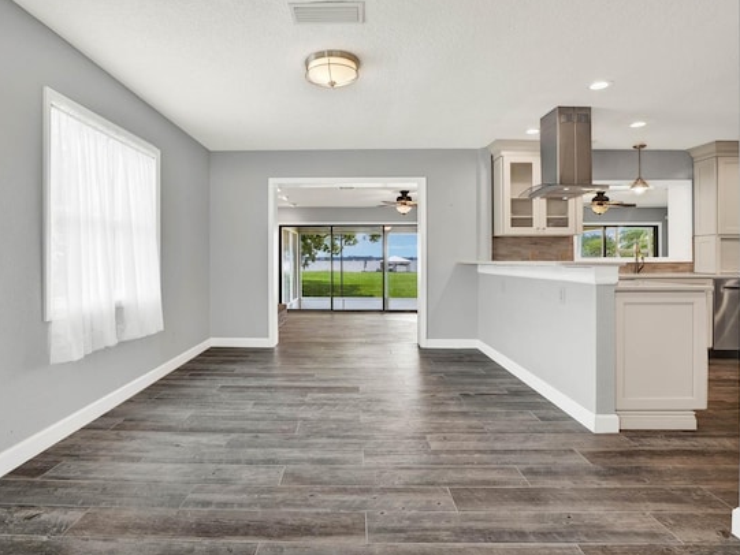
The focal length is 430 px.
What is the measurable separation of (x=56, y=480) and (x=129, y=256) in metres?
1.71

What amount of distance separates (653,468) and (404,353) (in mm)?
3127

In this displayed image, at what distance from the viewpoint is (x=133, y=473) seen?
86.7 inches

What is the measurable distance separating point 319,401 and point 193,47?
2727 millimetres

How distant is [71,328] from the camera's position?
253cm

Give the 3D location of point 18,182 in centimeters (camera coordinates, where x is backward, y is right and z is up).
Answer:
(-226, -196, 53)

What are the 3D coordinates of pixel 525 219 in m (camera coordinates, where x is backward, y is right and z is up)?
(-5.46, 1.92, 0.72)

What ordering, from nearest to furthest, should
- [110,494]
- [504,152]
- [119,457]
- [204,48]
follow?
[110,494] < [119,457] < [204,48] < [504,152]

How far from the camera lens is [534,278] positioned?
3.85 meters

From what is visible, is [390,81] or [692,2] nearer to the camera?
[692,2]

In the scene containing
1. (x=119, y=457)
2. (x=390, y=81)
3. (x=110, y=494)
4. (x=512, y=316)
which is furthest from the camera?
(x=512, y=316)

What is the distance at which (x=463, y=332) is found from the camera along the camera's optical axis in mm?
5610

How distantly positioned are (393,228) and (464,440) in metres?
7.85

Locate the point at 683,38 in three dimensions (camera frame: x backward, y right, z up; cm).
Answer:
(-293, 204, 156)

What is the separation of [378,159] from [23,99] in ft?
12.7

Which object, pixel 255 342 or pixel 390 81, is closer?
pixel 390 81

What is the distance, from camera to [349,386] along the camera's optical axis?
3866 mm

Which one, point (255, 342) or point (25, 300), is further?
point (255, 342)

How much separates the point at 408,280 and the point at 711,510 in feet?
27.5

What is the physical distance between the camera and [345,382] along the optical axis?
400cm

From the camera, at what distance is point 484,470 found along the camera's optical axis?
2335 mm

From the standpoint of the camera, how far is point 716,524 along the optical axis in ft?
6.31

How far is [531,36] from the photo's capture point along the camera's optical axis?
2819mm
